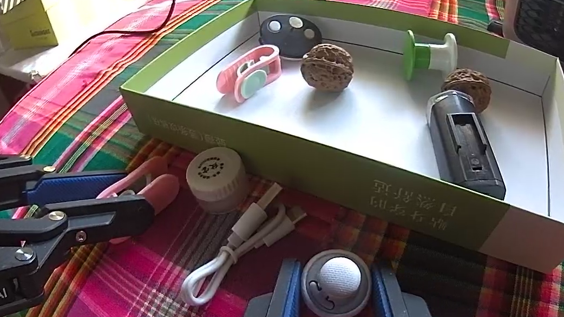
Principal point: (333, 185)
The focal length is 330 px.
Can you work out the 3D position of the white jar relative to the camera? Please use x forward, y left, z up and give the numbers in cm. -> (13.7, 4.9, 0.2)
Write the position of the walnuts relative to the camera as x, y, z, in cm, using the axes x forward, y left, z up. -> (18.3, 0.3, 6.8)
Where is the small round white-and-grey gadget located with respect to the camera? Answer as x, y, z in cm, with axes x forward, y left, z up. -> (9.8, -0.1, -3.0)
